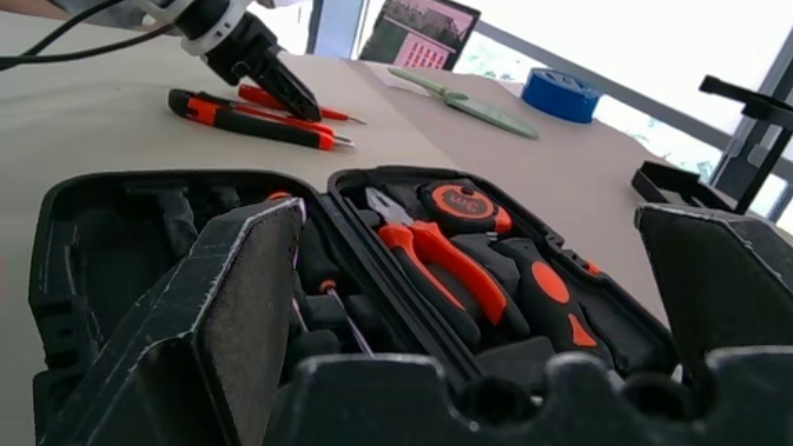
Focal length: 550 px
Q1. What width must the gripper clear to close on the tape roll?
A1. about 109 mm

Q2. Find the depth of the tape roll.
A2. about 814 mm

